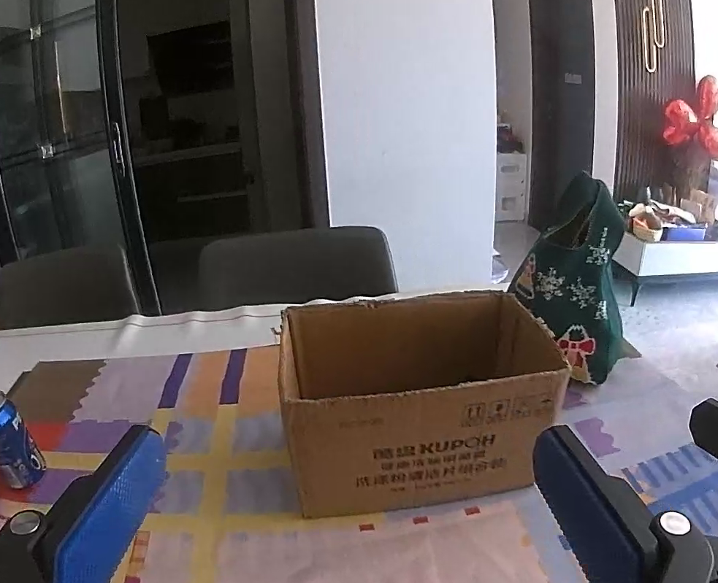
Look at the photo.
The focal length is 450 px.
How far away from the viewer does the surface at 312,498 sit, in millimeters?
Roughly 361 millimeters from the viewpoint.
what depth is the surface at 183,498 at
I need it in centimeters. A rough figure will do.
Depth: 40 centimeters.
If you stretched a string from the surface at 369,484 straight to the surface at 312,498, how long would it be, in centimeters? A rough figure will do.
About 5 centimeters, straight-line.
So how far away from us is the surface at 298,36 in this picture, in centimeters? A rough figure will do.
Roughly 127 centimeters from the viewpoint.
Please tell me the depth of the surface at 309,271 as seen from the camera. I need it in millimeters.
Estimated at 827 millimeters.
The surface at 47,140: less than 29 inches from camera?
No
